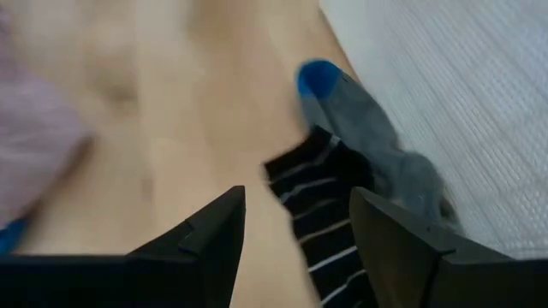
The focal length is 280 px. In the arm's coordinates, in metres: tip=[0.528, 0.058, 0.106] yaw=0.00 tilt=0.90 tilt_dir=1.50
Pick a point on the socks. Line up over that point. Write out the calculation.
Socks: at (343, 185)
Going straight down, the gripper lands at: (278, 255)
Error right in the image ≈ 0.052 m
Error up in the image ≈ 0.052 m
Image right, in the arm's axes = (cos(yaw), sin(yaw)) = (cos(0.00), sin(0.00)) = (1.000, 0.000)
Image up, in the arm's axes = (-sin(yaw), cos(yaw)) = (0.000, 1.000)
Move = error right × image right + error up × image up = 0.052 × (1.000, 0.000) + 0.052 × (0.000, 1.000) = (0.052, 0.052) m
Target = tip + move = (0.528, 0.058) + (0.052, 0.052) = (0.580, 0.110) m
Distance to move = √(0.052² + 0.052²) = 0.074 m
Already lined up (within 0.02 m)? 0.074 ≥ 0.02, so no
